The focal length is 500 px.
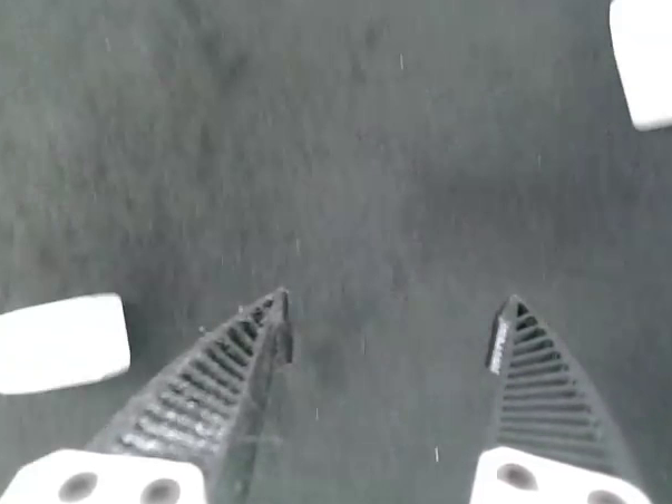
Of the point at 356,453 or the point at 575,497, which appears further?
the point at 356,453

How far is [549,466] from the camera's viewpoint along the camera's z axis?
78 mm

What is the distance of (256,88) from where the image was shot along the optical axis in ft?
0.667

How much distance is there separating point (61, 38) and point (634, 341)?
0.841ft

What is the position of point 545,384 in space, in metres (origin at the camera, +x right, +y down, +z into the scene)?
(0.040, 0.025, 0.099)

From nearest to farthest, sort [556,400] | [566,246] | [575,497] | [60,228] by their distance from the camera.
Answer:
[575,497]
[556,400]
[566,246]
[60,228]

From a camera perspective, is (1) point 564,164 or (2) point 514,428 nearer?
(2) point 514,428

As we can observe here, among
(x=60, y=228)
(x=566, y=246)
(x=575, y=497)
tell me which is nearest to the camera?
(x=575, y=497)

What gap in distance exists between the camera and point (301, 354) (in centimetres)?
19.7

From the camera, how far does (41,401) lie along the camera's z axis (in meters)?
0.209

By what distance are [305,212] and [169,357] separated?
0.261 feet

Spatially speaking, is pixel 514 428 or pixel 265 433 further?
pixel 265 433

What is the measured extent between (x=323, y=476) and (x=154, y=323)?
3.50 inches

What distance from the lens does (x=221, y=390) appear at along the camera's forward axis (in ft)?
0.314

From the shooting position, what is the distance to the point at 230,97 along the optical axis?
0.204 meters

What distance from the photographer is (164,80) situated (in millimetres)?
208

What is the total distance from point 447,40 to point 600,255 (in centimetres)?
9.9

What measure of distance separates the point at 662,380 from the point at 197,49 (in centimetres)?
21.6

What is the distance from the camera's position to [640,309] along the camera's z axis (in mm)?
183

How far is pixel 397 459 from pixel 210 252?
10.7 cm

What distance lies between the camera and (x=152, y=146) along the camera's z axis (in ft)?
0.680

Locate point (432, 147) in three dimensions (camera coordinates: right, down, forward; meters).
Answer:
(0.037, -0.040, 0.194)

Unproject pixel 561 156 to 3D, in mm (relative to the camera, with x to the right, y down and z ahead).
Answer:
(84, -35, 189)
